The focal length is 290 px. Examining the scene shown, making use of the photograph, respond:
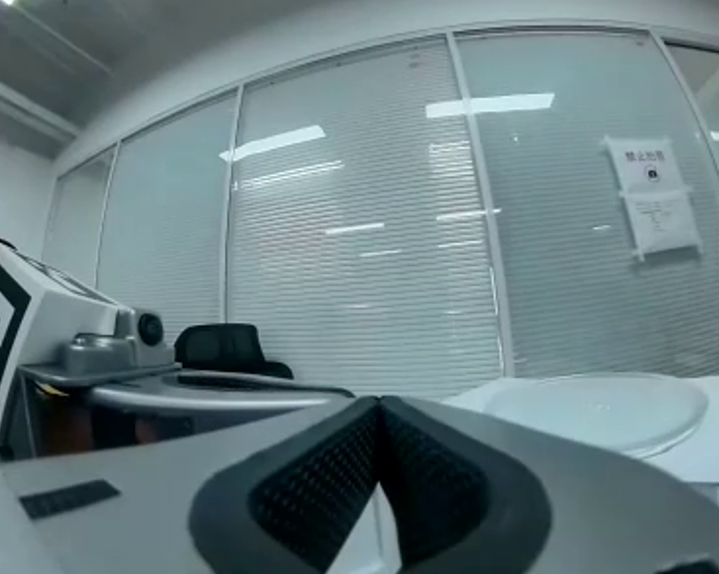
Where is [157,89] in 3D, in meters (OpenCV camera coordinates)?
(-1.415, -1.293, 1.561)

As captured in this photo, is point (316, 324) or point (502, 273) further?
point (316, 324)

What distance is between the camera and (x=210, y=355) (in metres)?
1.029

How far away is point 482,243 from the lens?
3.056 feet

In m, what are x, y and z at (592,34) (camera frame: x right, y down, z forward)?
(1.070, -1.151, 0.828)

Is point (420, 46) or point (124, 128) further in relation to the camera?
point (124, 128)

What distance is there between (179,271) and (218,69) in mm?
1197

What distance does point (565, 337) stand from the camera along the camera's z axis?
83.5 centimetres

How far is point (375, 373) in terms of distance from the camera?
0.996 metres

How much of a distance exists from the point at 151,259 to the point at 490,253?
1.563 m

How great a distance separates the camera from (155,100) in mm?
1549

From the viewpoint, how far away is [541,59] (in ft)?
2.965

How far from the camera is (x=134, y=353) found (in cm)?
13.6

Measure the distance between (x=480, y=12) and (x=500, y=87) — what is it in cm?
49.8

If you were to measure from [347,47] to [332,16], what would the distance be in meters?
0.334

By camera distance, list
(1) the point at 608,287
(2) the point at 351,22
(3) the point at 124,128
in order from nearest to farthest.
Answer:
(1) the point at 608,287, (2) the point at 351,22, (3) the point at 124,128

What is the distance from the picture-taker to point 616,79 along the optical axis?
2.613ft

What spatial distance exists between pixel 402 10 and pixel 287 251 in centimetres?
133.1

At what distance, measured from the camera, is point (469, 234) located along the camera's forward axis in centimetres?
94.7

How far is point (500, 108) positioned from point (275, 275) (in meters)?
1.105

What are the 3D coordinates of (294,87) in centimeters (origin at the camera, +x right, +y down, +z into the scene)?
(-33.1, -95.1, 122.7)

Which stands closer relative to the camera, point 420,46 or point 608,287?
point 608,287

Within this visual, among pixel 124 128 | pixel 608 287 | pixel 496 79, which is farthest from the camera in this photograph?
pixel 124 128
